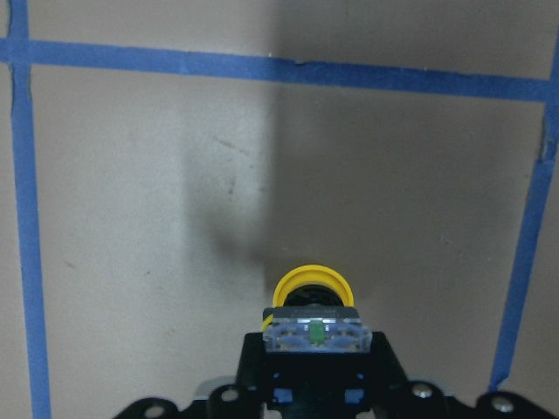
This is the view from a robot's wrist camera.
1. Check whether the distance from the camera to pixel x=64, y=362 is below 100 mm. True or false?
false
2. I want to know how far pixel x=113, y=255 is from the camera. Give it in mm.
204 mm
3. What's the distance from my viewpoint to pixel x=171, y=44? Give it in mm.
184 mm
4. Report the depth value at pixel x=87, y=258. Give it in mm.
204 mm
